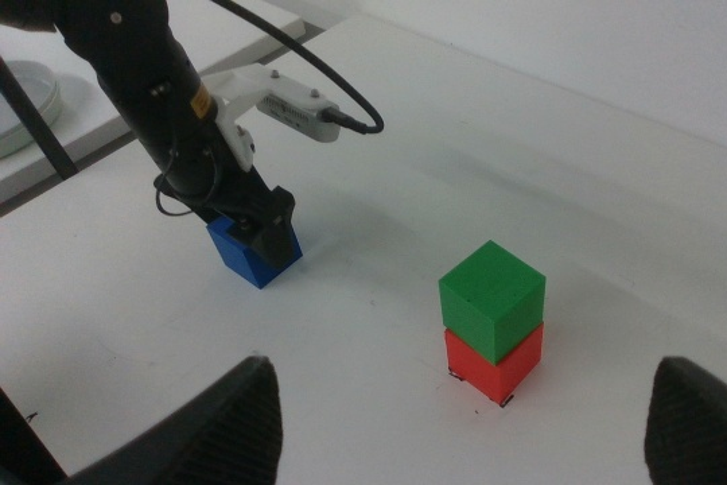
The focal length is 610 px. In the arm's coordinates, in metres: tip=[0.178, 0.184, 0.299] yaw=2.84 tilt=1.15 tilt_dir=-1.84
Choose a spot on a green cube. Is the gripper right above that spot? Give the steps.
Green cube: pixel (492, 288)
Going straight down, the gripper lands: below the image
Error right in the image ≈ 0.020 m
Error up in the image ≈ 0.192 m
Image right, in the arm's axes = (cos(yaw), sin(yaw)) = (cos(2.84), sin(2.84)) = (-0.955, 0.297)
Image up, in the arm's axes = (-sin(yaw), cos(yaw)) = (-0.297, -0.955)
Move = error right × image right + error up × image up = 0.020 × (-0.955, 0.297) + 0.192 × (-0.297, -0.955) = (-0.076, -0.177) m
Goal = tip + move = (0.178, 0.184) + (-0.076, -0.177) = (0.102, 0.007) m
Length of the move = √((-0.076)² + (-0.177)²) = 0.193 m
Lined up (within 0.02 m)? 0.193 ≥ 0.02, so no
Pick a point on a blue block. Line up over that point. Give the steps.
Blue block: pixel (244, 262)
Going straight down, the gripper lands: below the image
Error right in the image ≈ -0.180 m
Error up in the image ≈ 0.291 m
Image right, in the arm's axes = (cos(yaw), sin(yaw)) = (cos(2.84), sin(2.84)) = (-0.955, 0.297)
Image up, in the arm's axes = (-sin(yaw), cos(yaw)) = (-0.297, -0.955)
Move = error right × image right + error up × image up = -0.180 × (-0.955, 0.297) + 0.291 × (-0.297, -0.955) = (0.085, -0.331) m
Goal = tip + move = (0.178, 0.184) + (0.085, -0.331) = (0.263, -0.147) m
Length of the move = √(0.085² + (-0.331)²) = 0.342 m
Already lined up (within 0.02 m)? 0.342 ≥ 0.02, so no
